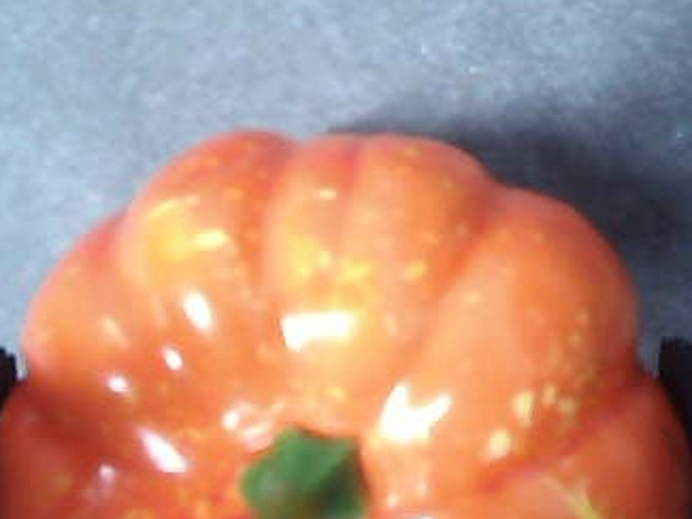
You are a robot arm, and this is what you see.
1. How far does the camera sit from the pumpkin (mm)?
Approximately 95 millimeters
